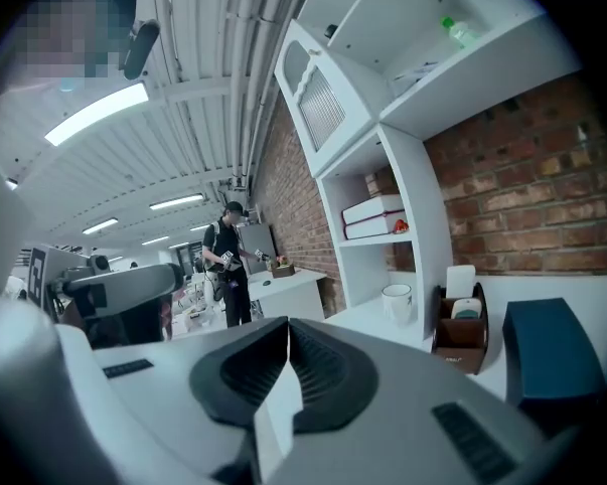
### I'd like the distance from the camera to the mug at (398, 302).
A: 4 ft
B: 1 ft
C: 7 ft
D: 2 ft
B

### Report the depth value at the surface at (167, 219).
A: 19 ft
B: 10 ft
B

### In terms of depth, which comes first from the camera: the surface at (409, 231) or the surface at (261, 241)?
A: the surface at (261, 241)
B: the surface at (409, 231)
B

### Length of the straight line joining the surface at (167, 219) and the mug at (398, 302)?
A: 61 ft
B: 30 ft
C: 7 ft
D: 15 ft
D

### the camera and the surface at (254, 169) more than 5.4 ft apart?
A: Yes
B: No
A

